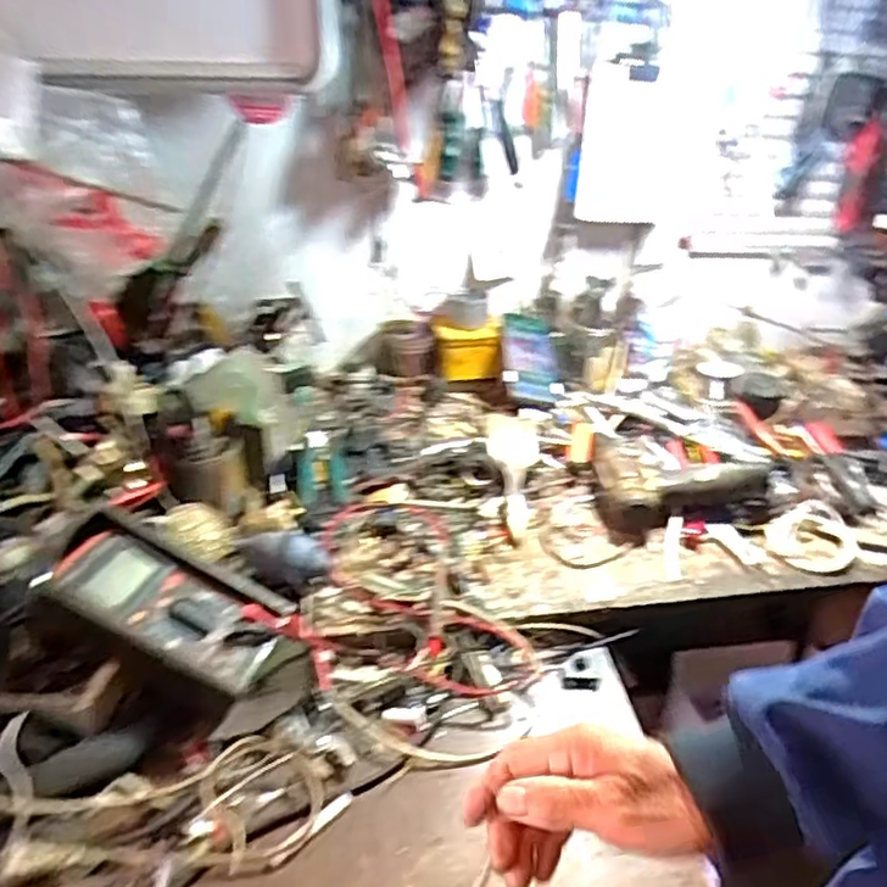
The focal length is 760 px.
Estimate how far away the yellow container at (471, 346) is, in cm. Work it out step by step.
Edge pixels: (433, 337), (501, 337)
Physical span ~ 10.9 cm
Span in pixels = 501 - 433 = 68 px
Depth = focal length * physical span / span in pixels = 760 * 10.9 / 68 = 121.8 cm
